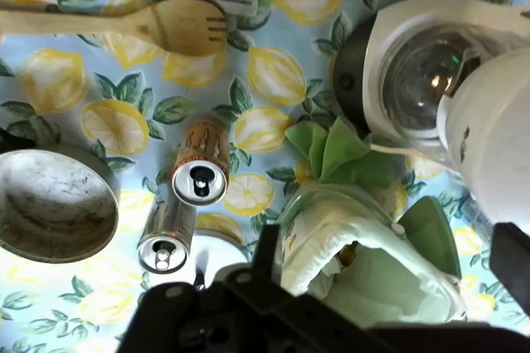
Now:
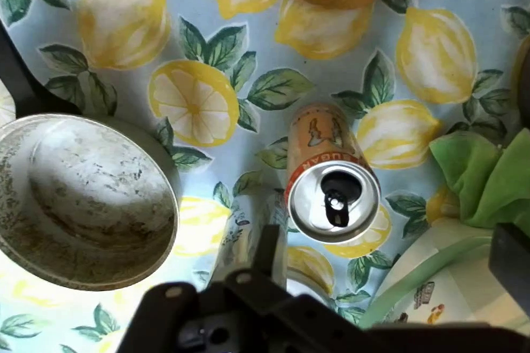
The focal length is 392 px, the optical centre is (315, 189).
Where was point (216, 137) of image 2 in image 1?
[136, 147]
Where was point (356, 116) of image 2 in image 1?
[231, 120]
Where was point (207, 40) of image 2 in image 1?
[116, 85]
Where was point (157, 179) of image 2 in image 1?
[100, 181]
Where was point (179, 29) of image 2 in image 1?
[95, 80]
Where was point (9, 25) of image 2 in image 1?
out of view
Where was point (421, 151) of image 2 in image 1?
[280, 138]
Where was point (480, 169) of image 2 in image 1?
[318, 145]
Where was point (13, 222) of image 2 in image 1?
[2, 225]
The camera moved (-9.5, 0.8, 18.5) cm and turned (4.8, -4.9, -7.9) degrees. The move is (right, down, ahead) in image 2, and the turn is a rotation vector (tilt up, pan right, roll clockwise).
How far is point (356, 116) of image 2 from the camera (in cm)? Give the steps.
Match in image 1: (231, 120)
Lens distortion: small
Corrected for the turn = (231, 120) rotated by (-4.8, 4.9, 7.9) degrees = (274, 146)
Parallax in x = 274 - 356 = -82 px
Pixels from centre = 274 - 315 = -41 px
Depth = (focal length * move right - pixels from centre * move ahead) / parallax = (392 * (-9.5) - (-41) * 18.5) / (-82) = (-3724 - (-758.5)) / (-82) = -2965.5 / (-82) = 36.2 cm
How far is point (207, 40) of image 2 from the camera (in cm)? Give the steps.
Match in image 1: (116, 85)
Lens distortion: small
Corrected for the turn = (116, 85) rotated by (-4.8, 4.9, 7.9) degrees = (173, 100)
Parallax in y = 100 - 40 = 60 px
Pixels from centre = 100 - 189 = -89 px
Depth = (focal length * move down - pixels from centre * move ahead) / parallax = (392 * 0.8 - (-89) * 18.5) / 60 = (313.6 - (-1646.5)) / 60 = 1960.1 / 60 = 32.7 cm
